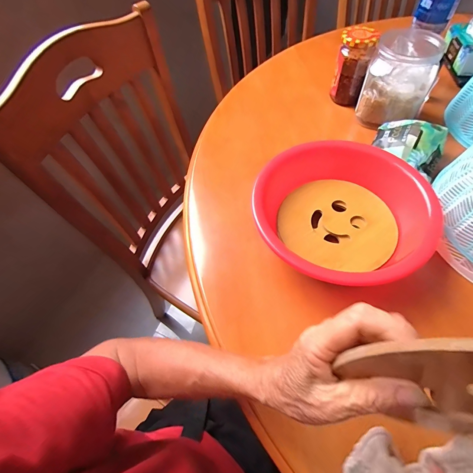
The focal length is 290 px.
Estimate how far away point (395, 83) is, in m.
0.472
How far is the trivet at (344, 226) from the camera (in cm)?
41.4
